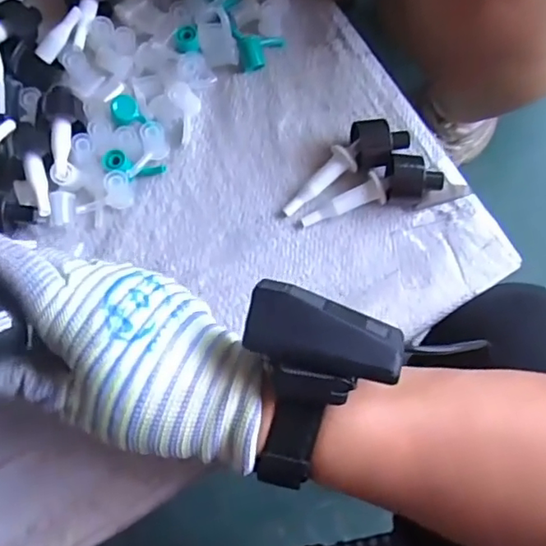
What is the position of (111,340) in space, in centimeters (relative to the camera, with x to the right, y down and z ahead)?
(-7.2, 3.0, 25.5)

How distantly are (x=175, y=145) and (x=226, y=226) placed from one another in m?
0.07

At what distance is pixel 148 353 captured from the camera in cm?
25.9

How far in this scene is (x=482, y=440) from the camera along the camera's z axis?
10.10 inches

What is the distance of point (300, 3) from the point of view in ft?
1.33

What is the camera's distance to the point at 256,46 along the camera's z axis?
1.284 feet

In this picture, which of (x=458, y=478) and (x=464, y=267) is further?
(x=464, y=267)

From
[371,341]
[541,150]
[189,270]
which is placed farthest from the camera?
[541,150]

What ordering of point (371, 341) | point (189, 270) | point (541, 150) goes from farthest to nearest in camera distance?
point (541, 150) > point (189, 270) > point (371, 341)

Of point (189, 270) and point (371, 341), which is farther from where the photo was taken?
point (189, 270)

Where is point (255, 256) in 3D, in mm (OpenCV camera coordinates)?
(-12, -11, 371)

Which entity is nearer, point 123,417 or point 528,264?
point 123,417

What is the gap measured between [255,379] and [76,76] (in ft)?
0.81

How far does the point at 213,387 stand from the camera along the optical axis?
0.873 feet

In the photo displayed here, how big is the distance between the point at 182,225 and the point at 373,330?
17.0cm

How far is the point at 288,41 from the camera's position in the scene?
0.40 meters

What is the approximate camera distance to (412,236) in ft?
1.23

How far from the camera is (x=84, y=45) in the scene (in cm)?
38.0

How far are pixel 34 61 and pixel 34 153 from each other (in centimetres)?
6.4

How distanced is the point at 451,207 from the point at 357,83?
0.11 m

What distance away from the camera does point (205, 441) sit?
0.27 meters

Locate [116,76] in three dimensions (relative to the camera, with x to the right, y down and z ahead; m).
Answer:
(-0.106, -0.133, 0.384)

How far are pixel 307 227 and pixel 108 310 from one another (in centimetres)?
15.9
